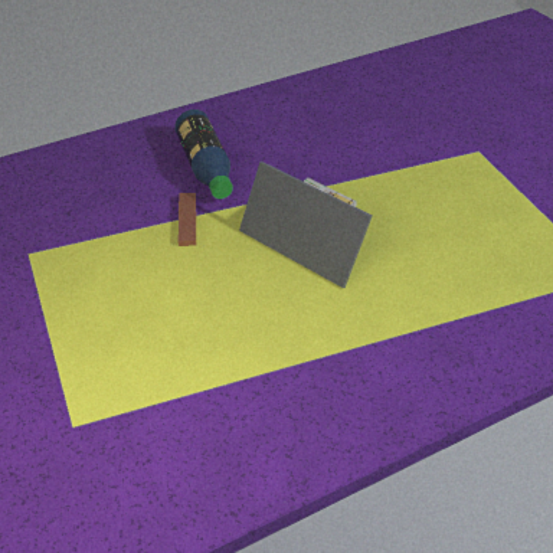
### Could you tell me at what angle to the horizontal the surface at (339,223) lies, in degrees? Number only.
65

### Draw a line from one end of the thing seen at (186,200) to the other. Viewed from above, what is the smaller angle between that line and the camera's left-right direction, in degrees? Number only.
86

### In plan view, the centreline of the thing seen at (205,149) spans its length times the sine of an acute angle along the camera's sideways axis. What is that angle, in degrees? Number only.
21

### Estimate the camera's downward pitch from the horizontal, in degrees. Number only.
43

